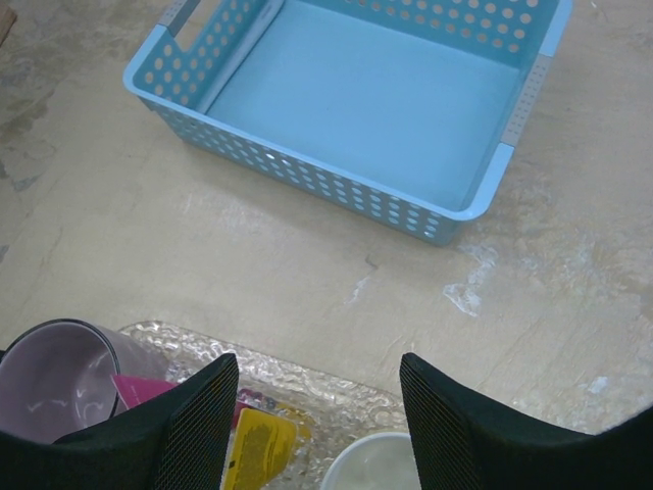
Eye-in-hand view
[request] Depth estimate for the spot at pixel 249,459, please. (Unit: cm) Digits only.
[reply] 19.9
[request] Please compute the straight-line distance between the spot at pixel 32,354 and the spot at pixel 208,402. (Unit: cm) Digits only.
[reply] 25.7
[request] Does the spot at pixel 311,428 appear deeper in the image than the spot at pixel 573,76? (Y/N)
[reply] N
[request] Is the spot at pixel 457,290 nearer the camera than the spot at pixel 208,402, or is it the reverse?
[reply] spot at pixel 208,402
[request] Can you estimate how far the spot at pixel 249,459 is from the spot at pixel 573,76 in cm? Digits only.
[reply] 41.5
